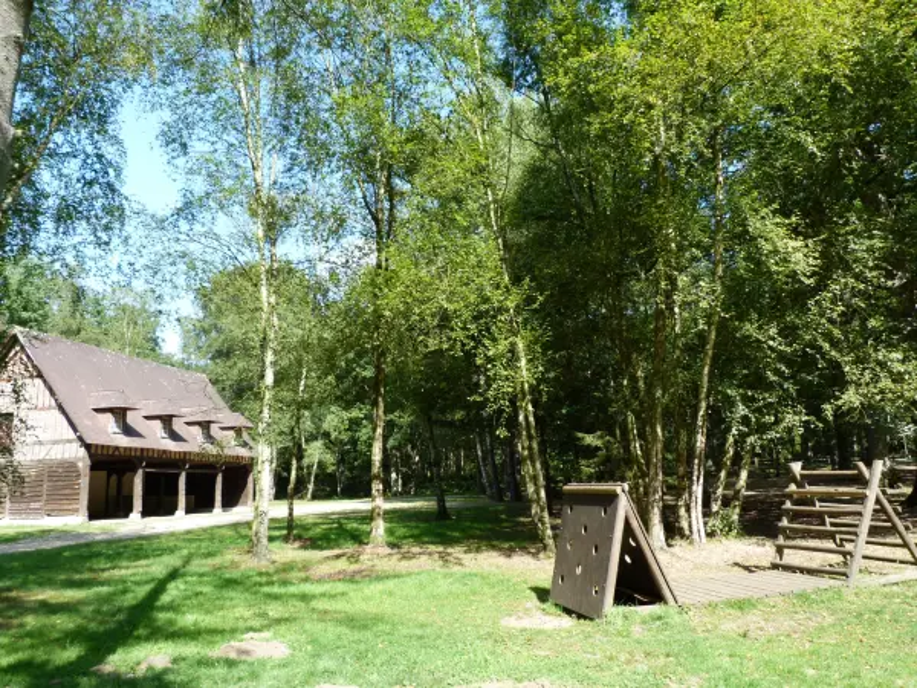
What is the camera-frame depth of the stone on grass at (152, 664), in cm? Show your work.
Edges: (137, 667), (171, 662)
True size across the line of sight ≈ 32.2 cm
Size in the image = √((171 - 137)² + (667 - 662)²) = 34 px
Focal length ≈ 660 px
Distance = focal length × true size / size in the image = 660 × 32.2 / 34 = 625.1 cm
